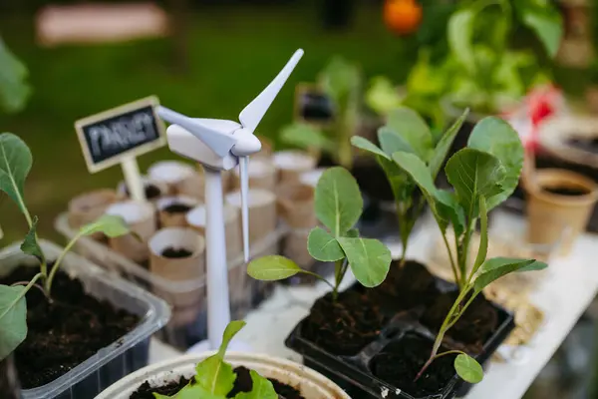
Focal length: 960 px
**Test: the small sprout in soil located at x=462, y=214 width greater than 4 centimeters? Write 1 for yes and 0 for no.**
1

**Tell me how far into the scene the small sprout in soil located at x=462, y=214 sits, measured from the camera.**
About 58 centimeters.

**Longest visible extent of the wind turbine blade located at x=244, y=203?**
Approximately 6 centimeters.

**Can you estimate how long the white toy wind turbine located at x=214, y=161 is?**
I'd say 17 centimeters.

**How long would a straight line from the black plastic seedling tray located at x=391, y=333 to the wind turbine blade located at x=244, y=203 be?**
Looks like 13 centimeters.

